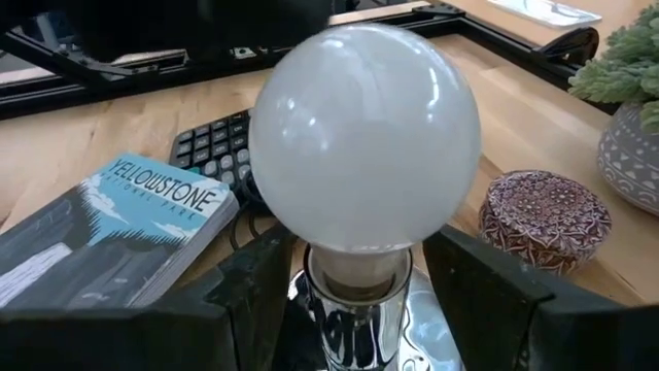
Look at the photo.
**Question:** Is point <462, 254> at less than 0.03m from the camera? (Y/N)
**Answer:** N

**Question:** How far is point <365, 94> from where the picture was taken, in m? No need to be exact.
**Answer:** Depth: 0.06m.

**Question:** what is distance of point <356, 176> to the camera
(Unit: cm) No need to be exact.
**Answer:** Looks like 7cm.

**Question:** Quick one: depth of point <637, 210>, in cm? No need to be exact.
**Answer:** Approximately 22cm.

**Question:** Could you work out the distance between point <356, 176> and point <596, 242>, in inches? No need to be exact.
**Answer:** Roughly 7in in a straight line.

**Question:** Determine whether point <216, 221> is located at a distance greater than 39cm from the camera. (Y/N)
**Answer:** N

